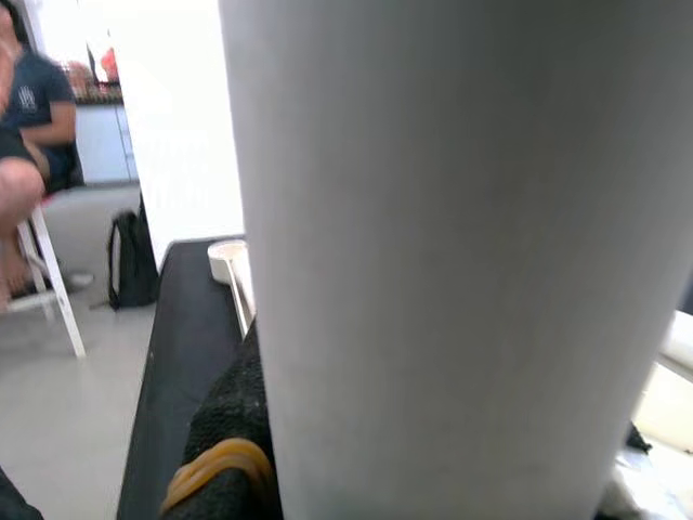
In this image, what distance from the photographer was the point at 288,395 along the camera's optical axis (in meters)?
0.062

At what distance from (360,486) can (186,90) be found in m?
0.897

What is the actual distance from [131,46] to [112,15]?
53mm

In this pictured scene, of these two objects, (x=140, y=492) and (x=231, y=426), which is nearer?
(x=231, y=426)

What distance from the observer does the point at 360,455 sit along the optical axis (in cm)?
6.0

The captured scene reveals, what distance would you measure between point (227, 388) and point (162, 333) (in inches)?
14.22

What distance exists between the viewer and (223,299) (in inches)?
18.02

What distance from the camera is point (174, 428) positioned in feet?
0.938

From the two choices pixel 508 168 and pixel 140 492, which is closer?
pixel 508 168

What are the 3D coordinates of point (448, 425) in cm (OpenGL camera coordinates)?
(1.3, -2.2, -5.6)

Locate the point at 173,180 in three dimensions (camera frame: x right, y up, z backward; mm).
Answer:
(-354, 146, -888)

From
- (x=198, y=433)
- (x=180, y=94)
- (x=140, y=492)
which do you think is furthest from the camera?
(x=180, y=94)

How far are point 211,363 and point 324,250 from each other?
32.9cm

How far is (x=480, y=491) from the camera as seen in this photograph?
6.0cm

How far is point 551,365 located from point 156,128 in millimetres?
924

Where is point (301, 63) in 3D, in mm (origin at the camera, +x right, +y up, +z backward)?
(-5, 19, -45)

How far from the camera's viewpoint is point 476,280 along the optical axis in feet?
0.157

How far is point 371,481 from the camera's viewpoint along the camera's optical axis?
0.061 meters

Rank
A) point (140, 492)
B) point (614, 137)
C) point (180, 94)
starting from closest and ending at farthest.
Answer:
point (614, 137) → point (140, 492) → point (180, 94)

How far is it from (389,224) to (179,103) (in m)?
0.901

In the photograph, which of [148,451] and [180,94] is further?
[180,94]

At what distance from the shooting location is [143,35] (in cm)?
78.9

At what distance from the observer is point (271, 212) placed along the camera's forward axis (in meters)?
0.055
